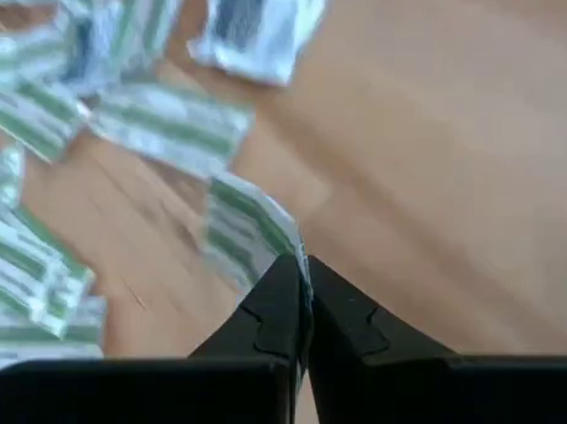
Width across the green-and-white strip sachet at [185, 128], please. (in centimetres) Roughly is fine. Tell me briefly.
Looks like 3 cm.
